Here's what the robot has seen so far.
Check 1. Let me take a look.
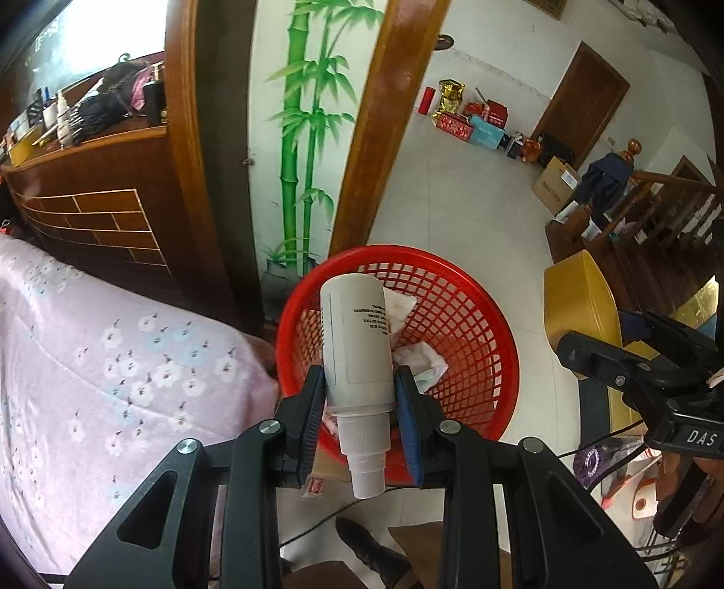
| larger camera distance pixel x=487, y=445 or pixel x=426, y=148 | pixel x=426, y=148 |
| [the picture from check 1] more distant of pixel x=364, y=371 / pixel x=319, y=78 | pixel x=319, y=78 |
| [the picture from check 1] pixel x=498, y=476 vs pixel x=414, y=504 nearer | pixel x=498, y=476 |
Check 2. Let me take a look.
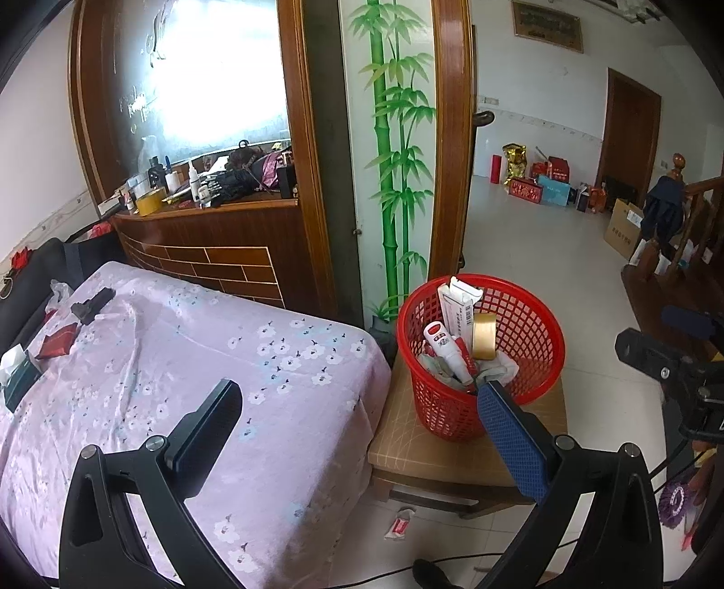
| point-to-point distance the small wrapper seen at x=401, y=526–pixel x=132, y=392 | 84.7 cm |
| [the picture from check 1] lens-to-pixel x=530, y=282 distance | 151.2 cm |
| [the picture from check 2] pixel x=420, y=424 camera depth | 39.4 cm |
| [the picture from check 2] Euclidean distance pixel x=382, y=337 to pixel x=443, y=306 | 52.5 cm |
